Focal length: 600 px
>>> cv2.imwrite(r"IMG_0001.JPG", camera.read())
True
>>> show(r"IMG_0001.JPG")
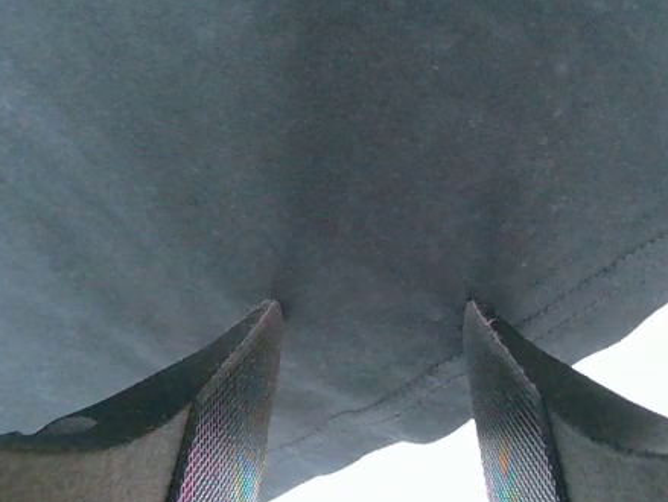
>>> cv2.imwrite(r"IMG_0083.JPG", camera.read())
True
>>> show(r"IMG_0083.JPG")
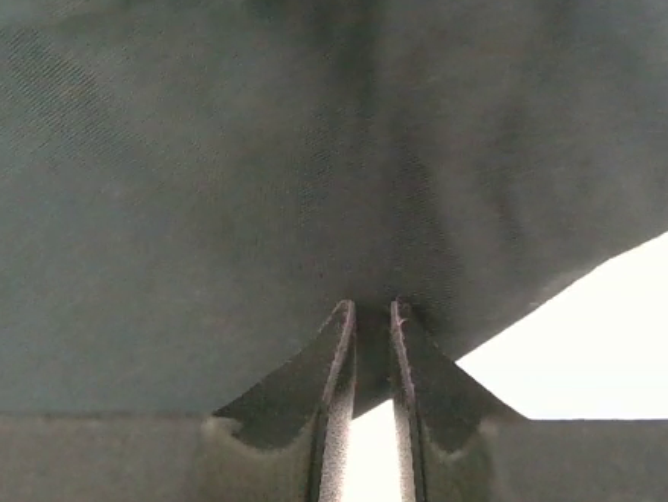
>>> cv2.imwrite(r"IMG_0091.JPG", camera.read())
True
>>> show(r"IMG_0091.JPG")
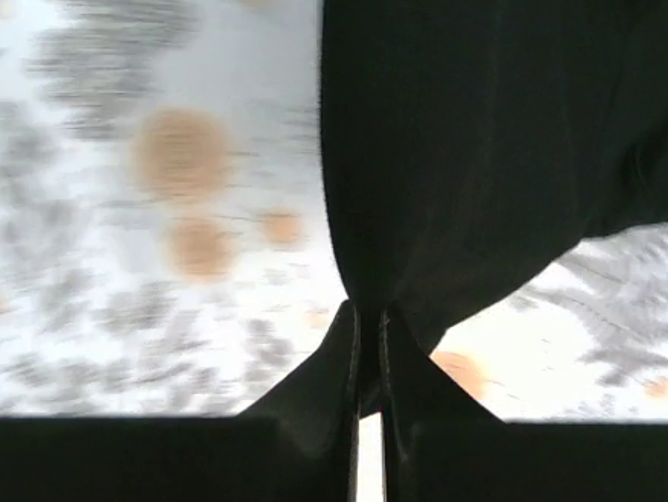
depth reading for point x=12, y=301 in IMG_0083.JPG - 155 mm
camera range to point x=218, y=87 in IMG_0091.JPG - 258 mm
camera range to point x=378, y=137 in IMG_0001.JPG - 120 mm
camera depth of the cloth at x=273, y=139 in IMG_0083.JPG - 136 mm
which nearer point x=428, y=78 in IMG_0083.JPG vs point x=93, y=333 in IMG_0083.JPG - point x=428, y=78 in IMG_0083.JPG
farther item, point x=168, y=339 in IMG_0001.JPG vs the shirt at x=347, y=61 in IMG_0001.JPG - point x=168, y=339 in IMG_0001.JPG
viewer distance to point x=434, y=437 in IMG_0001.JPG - 175 mm
